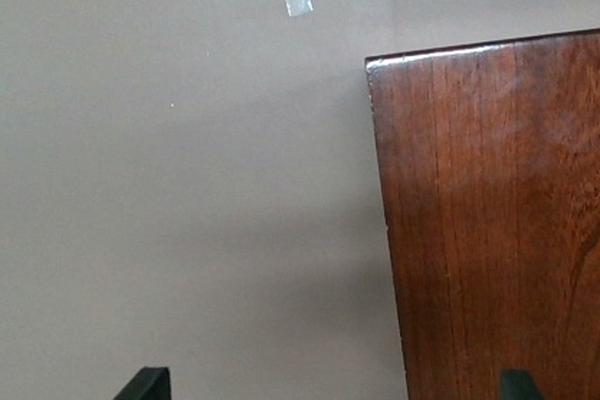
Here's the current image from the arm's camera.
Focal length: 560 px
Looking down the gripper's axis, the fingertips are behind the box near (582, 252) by 0.214 m.
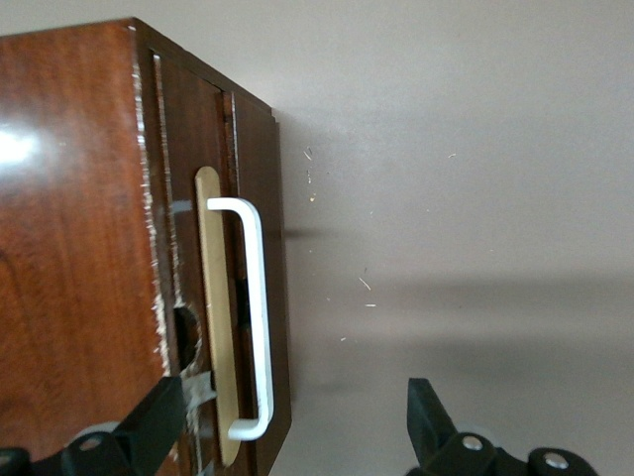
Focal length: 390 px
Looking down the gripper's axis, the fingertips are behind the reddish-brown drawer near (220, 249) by 0.092 m.
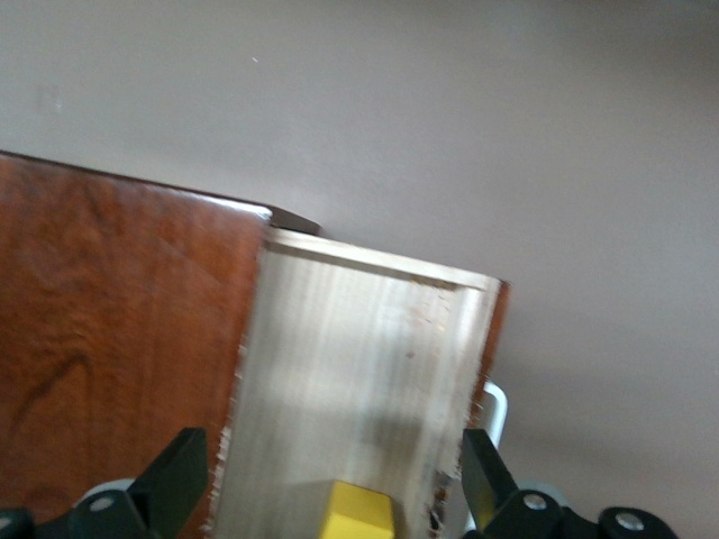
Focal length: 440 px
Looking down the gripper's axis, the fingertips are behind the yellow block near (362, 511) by 0.157 m.
